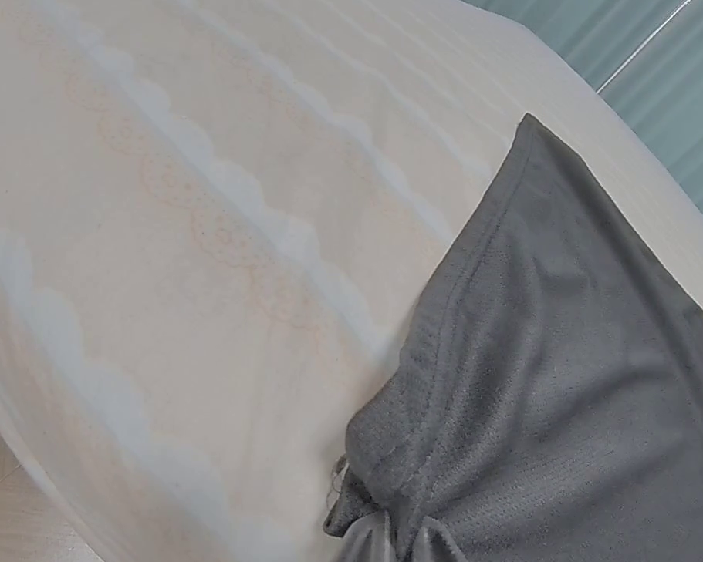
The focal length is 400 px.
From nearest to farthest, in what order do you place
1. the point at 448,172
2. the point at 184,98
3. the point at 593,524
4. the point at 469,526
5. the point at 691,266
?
the point at 469,526, the point at 593,524, the point at 184,98, the point at 448,172, the point at 691,266

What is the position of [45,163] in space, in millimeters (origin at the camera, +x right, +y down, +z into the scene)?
(-102, -41, 115)

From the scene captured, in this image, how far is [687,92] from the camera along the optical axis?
1.110 m

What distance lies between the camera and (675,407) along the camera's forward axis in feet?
0.660

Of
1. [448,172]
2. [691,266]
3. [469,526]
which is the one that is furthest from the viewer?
[691,266]

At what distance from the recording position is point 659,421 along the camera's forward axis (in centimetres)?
18.5

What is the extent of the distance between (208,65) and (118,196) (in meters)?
0.097

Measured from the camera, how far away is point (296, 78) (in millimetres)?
208

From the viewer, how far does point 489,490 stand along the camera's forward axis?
117 mm

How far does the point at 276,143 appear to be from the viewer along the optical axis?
16.9 centimetres

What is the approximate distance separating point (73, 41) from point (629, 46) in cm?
173.5

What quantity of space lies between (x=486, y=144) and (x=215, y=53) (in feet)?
0.623

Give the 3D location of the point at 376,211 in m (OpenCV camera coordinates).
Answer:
(0.011, -0.030, 0.173)

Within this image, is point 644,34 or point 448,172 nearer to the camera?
point 448,172

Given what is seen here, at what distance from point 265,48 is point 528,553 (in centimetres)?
27.3

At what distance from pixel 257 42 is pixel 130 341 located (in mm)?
190

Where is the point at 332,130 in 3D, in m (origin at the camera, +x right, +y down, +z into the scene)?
(-0.010, -0.074, 0.193)

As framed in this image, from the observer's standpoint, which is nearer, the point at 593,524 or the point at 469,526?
the point at 469,526

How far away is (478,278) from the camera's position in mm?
172

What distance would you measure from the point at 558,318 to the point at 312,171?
0.458ft

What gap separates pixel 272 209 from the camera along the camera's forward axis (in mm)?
147

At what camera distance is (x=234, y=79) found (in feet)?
0.600

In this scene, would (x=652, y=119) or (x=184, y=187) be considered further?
(x=652, y=119)
